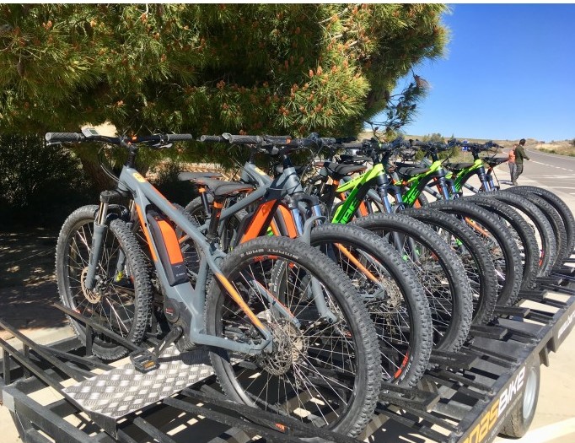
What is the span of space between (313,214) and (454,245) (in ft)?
4.30

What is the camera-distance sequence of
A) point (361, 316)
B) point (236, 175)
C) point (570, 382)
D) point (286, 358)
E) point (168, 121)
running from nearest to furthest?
point (361, 316)
point (286, 358)
point (570, 382)
point (168, 121)
point (236, 175)

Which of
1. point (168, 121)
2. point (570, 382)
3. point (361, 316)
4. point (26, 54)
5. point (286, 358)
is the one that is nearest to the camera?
point (361, 316)

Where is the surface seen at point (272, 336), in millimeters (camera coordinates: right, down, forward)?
(-68, 532, 2287)

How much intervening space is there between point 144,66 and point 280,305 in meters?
2.34

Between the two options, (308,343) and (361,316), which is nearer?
(361,316)

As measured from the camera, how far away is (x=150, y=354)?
2.73 meters

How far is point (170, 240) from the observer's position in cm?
283

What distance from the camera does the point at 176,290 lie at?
9.02 feet

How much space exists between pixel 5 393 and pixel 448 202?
282cm

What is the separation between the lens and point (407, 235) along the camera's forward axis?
278 centimetres

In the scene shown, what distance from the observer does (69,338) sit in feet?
10.4

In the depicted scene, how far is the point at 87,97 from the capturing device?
14.9 ft

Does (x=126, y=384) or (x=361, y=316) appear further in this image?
(x=126, y=384)

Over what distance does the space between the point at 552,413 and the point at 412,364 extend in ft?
5.72

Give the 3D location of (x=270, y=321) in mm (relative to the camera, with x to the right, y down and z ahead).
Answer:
(-83, 480, 2355)

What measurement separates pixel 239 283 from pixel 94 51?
6.78 ft

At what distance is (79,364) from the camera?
125 inches

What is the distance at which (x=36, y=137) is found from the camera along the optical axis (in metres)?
8.01

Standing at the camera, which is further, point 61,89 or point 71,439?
point 61,89

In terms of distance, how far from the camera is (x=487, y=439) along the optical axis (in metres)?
2.24

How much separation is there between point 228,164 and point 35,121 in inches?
77.7

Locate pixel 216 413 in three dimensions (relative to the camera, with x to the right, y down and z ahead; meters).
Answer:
(-0.31, 0.83, 2.12)
